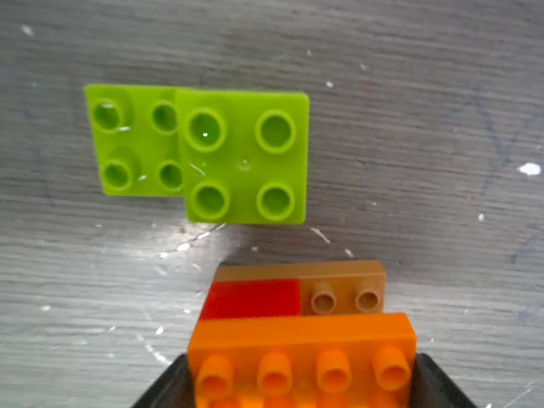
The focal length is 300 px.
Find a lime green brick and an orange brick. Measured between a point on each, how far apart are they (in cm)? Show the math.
Lime green brick: at (241, 132), depth ≈ 6.9 cm
Orange brick: at (299, 372), depth ≈ 8.1 cm
Gap across the image ≈ 5.8 cm
Depth gap = 8.1 − 6.9 = 1.2 cm
Distance = √(gap across the image² + depth gap²) = √(5.8² + 1.2²) = 5.9 cm
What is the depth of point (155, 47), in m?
0.090
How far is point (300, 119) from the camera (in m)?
0.069
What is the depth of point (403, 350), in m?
0.082
